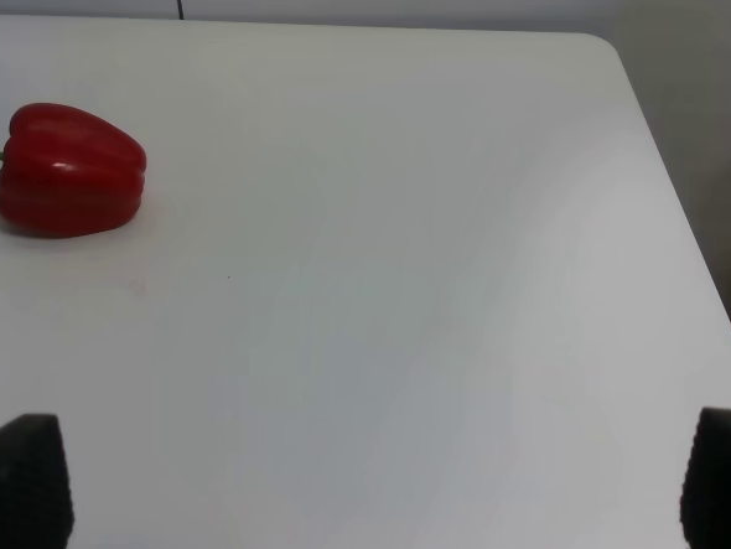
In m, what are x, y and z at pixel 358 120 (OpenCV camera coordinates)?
(-0.005, -0.123, 0.598)

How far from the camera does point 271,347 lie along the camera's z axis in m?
0.452

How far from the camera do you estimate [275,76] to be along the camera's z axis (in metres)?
0.629

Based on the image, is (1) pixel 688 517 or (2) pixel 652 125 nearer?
(1) pixel 688 517

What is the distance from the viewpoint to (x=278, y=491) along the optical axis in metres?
0.394

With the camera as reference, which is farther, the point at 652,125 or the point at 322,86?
the point at 652,125

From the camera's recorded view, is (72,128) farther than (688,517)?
Yes

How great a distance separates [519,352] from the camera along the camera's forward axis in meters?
0.462

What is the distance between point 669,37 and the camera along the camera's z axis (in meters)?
0.731

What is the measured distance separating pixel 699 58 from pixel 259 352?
0.564 m

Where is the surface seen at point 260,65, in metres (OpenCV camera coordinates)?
(-0.089, -0.178, 0.638)

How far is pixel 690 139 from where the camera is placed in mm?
846

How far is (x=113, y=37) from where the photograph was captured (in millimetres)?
648

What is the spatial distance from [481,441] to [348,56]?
1.233 feet

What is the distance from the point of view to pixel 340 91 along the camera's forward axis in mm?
622

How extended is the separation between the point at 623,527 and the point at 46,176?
38.2 cm

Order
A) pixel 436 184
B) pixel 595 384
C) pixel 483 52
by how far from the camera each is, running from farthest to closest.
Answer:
pixel 483 52, pixel 436 184, pixel 595 384

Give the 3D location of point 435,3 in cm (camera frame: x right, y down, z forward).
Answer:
(6.3, -24.3, 67.6)

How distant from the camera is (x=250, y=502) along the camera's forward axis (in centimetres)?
39.0

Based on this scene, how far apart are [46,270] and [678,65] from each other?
62.3 cm

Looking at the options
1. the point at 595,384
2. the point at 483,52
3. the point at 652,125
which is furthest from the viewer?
the point at 652,125

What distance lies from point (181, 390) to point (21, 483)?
33.5cm

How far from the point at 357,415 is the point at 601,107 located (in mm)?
360
